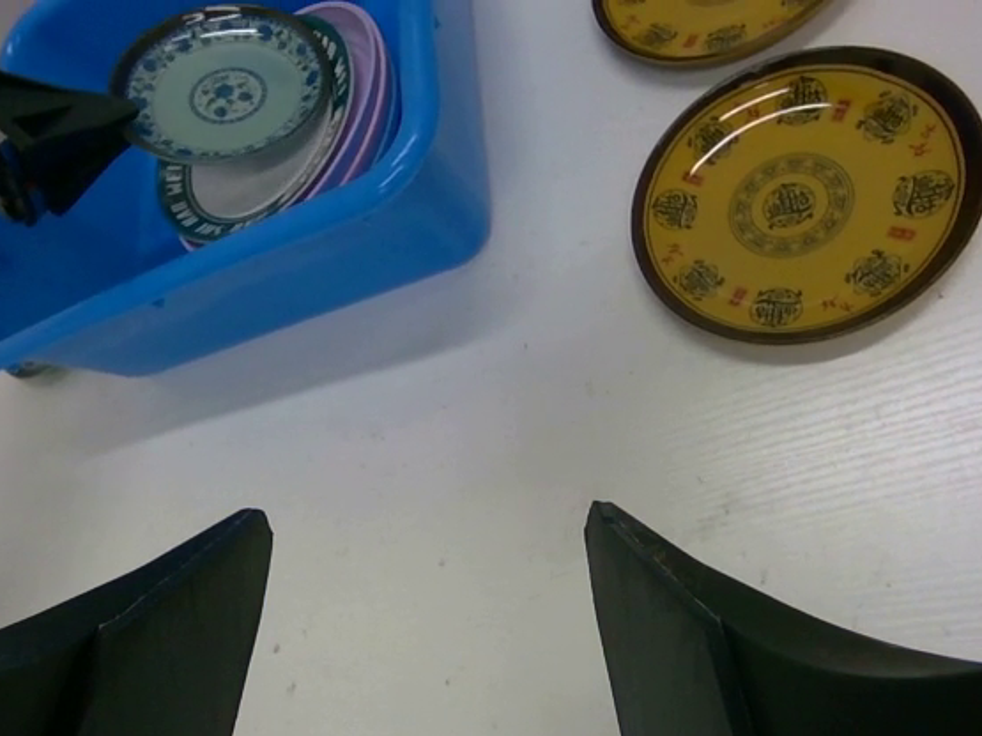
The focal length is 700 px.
If the gripper stays where it is, which is closer to its fingertips, the yellow plate seen at (811, 195) or the patterned plate seen at (229, 80)? Answer in JSON.
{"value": "yellow plate"}
Relative to the bright blue plastic bin seen at (99, 322), tell me if the yellow plate seen at (811, 195) is right or left in the image. Answer in JSON.
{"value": "right"}
To get to the bright blue plastic bin seen at (99, 322), what vertical direction in the photo does the yellow plate seen at (811, 195) need to move in? Answer in JSON.
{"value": "down"}
With a forward move of 9.2 cm, do the fingertips end up beyond where they'd be level with the bright blue plastic bin seen at (99, 322)? Answer in JSON.
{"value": false}
